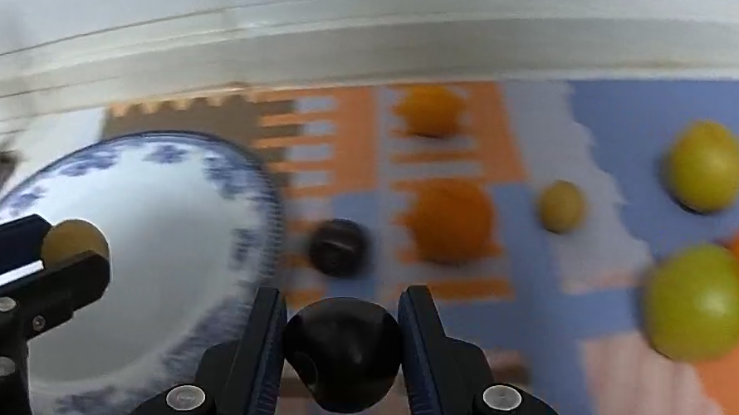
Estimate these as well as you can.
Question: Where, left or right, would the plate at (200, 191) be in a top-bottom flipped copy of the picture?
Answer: Left

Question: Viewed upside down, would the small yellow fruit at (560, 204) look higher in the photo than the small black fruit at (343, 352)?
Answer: No

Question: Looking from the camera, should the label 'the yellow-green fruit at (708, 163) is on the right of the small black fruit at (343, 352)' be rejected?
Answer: No

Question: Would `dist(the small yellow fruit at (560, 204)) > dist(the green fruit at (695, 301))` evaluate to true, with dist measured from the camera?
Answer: Yes

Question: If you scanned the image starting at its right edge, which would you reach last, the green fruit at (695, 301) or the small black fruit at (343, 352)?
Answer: The small black fruit

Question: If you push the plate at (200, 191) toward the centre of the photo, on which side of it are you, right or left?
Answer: Left

